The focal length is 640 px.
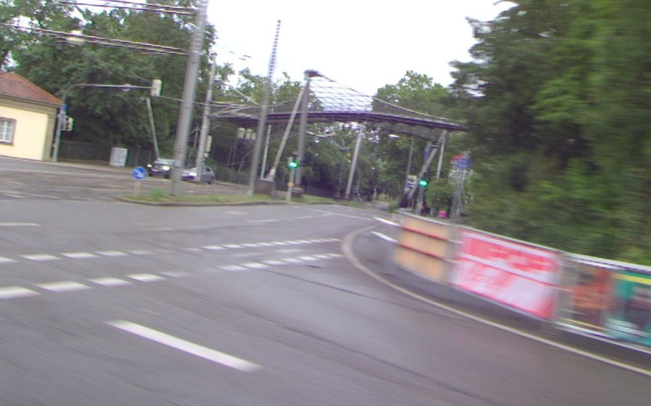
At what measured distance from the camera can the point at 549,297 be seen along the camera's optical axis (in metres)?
8.31

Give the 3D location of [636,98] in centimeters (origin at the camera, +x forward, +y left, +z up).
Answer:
(1351, -667, 216)

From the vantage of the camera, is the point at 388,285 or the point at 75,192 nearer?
the point at 388,285

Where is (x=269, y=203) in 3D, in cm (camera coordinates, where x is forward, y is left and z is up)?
(3310, 286, -2)

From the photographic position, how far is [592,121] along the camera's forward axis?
13.6m

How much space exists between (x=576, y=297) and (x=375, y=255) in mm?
6885

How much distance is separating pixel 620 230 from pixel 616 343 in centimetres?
903

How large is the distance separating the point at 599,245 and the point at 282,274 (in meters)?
8.94

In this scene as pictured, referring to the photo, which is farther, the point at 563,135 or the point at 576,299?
the point at 563,135

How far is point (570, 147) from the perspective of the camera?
66.9ft

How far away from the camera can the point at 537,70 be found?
64.3 feet

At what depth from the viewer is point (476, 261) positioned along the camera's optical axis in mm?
9517

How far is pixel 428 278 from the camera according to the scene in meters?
10.6

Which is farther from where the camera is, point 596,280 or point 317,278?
point 317,278

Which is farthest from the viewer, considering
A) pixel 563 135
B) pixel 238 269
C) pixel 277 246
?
pixel 563 135

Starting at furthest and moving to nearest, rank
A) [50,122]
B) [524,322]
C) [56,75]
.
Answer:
1. [56,75]
2. [50,122]
3. [524,322]

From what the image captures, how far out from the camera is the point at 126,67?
162 feet

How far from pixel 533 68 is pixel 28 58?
43.9m

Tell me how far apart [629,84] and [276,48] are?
21.9 m

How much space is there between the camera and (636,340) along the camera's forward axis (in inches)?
294

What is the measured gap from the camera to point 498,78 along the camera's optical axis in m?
19.6

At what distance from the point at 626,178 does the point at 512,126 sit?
8131 millimetres

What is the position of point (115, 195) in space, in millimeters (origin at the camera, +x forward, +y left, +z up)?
(23103, 7500, 262)
